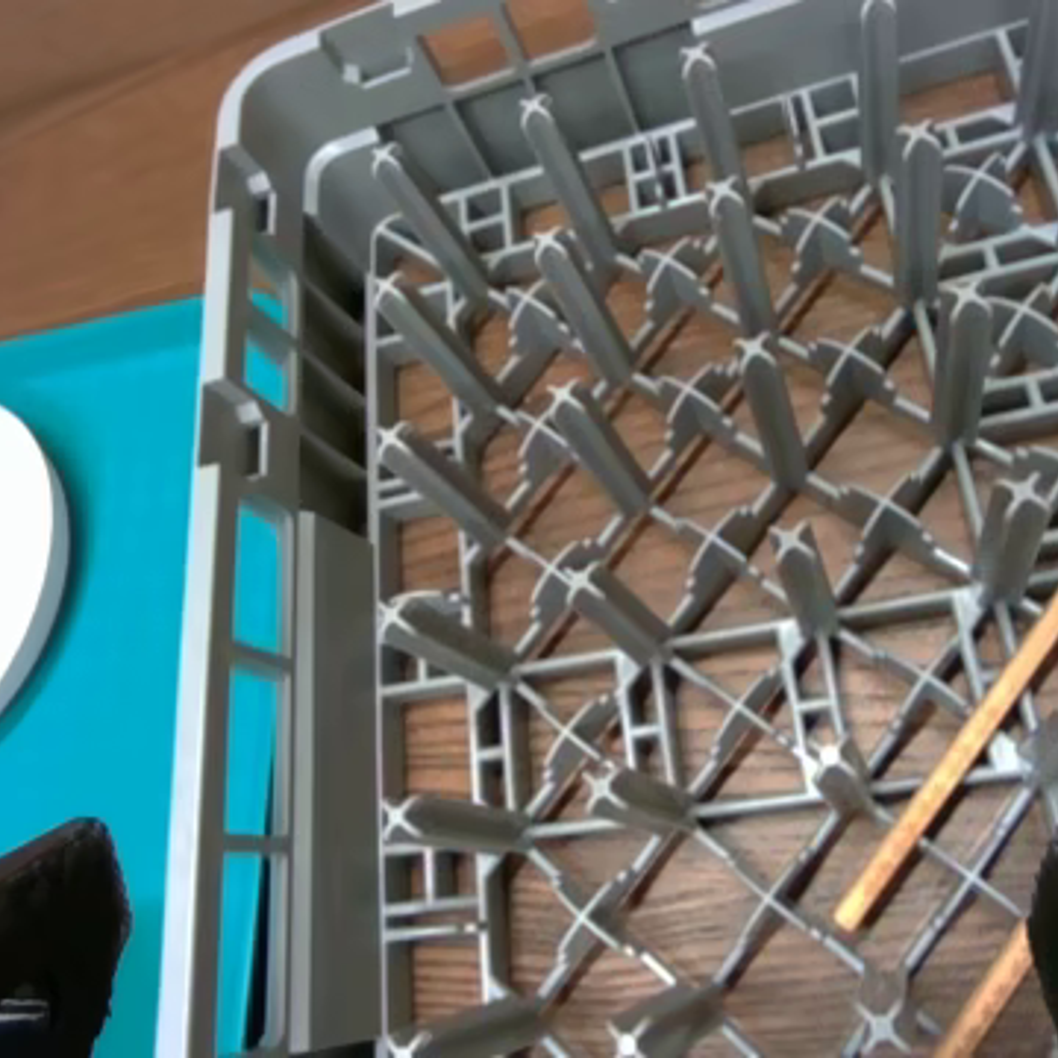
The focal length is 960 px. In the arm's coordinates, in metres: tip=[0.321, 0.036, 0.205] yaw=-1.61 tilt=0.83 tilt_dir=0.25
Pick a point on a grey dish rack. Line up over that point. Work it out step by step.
Grey dish rack: at (709, 142)
Spot straight below the gripper: (782, 881)
Offset right in the picture ≈ -0.004 m
Offset up in the picture ≈ 0.236 m
Picture right, in the arm's axes = (cos(yaw), sin(yaw)) = (cos(-1.61), sin(-1.61)) = (-0.039, -0.999)
Picture up, in the arm's axes = (-sin(yaw), cos(yaw)) = (0.999, -0.039)
Move = offset right * picture right + offset up * picture up = -0.004 * (-0.039, -0.999) + 0.236 * (0.999, -0.039) = (0.236, -0.005) m
New position = tip + move = (0.321, 0.036) + (0.236, -0.005) = (0.557, 0.031) m
Length of the move = sqrt(0.236^2 + (-0.005)^2) = 0.236 m
Already lined up (within 0.02 m)? 0.236 >= 0.02, so no
